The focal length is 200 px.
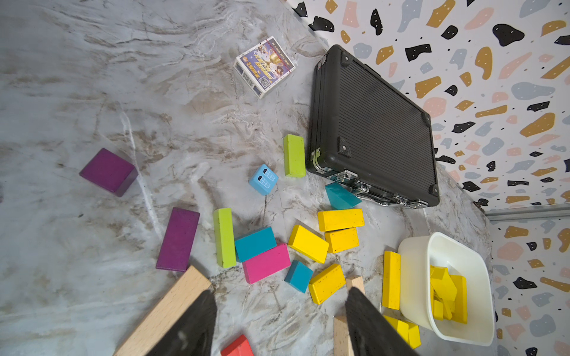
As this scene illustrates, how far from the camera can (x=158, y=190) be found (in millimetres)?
224

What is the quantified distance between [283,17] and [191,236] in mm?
395

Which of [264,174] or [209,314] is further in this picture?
[264,174]

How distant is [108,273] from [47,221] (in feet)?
0.219

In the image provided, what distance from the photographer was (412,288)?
1.130 ft

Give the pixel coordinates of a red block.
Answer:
[237, 346]

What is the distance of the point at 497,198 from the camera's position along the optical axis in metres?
0.643

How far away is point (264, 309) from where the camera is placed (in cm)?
25.5

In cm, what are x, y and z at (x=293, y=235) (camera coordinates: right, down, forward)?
(1.7, 6.8, 28.6)

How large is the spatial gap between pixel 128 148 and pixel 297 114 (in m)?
0.245

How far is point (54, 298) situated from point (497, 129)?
2.640 feet

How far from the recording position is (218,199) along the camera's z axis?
254 mm

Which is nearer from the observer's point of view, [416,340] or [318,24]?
[416,340]

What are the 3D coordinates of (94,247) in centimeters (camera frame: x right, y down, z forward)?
(-17.8, 5.5, 18.9)

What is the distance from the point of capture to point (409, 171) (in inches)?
14.61

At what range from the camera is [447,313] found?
39.0 cm

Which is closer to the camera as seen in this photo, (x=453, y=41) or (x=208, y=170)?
(x=208, y=170)

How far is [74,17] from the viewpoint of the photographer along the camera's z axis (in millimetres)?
218

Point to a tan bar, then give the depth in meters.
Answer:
[166, 308], 0.195 meters
